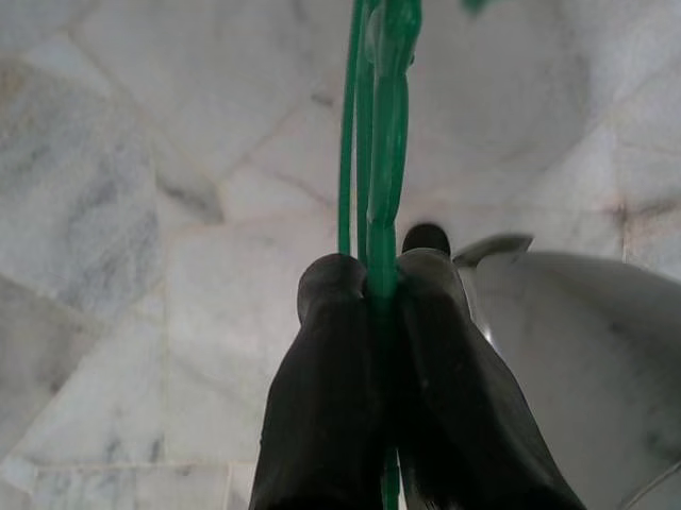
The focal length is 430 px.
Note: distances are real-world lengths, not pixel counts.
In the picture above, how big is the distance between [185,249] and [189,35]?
311 mm

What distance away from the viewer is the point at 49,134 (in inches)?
25.07

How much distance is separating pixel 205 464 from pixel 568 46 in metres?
0.828

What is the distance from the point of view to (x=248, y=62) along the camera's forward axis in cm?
60.8

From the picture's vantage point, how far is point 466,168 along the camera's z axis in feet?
1.989

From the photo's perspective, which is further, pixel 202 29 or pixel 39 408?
pixel 39 408

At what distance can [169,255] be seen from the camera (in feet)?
2.124

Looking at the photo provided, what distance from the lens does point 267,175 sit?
2.055 ft

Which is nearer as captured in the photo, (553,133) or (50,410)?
(553,133)

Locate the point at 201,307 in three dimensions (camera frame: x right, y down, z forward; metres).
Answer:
(-0.220, 0.077, 0.654)

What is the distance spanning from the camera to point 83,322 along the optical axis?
0.665 m

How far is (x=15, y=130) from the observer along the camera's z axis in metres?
0.638

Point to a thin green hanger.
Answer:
(376, 128)

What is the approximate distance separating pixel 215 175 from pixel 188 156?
49 millimetres

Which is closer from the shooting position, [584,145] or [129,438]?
[584,145]

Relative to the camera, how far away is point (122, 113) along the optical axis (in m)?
0.627

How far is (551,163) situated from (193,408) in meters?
0.655

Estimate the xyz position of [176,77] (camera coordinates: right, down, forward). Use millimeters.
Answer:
(-246, -264, 616)
